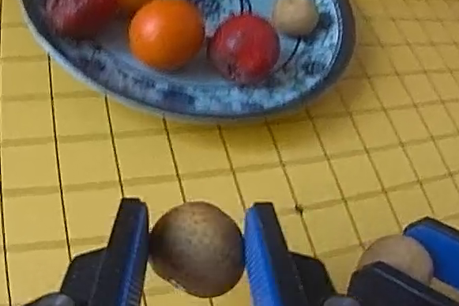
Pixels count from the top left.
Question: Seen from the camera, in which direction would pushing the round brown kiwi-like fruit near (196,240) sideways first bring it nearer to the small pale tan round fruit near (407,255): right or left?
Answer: right

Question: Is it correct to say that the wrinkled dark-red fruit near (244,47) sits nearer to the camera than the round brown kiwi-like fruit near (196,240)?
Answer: no

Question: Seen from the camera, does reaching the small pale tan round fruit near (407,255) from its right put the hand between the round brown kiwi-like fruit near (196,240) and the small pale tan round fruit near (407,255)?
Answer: no

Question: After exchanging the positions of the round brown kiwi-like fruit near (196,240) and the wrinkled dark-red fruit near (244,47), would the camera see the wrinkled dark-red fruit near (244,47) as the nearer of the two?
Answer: yes

